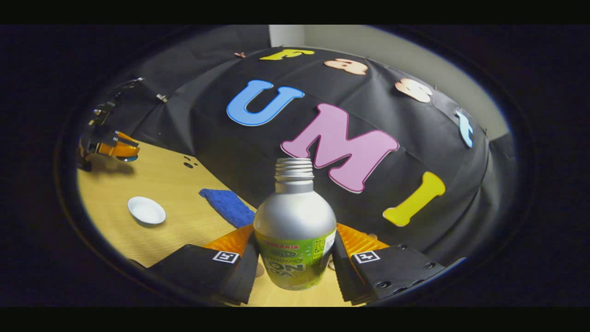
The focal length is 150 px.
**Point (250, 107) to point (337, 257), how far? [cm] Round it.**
64 centimetres

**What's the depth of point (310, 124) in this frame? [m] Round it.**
About 0.52 metres from the camera.

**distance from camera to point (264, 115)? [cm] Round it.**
Its depth is about 54 centimetres.

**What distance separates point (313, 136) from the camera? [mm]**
Approximately 514 millimetres.

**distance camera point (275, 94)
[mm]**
Depth: 535 millimetres.

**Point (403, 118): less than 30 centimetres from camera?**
no

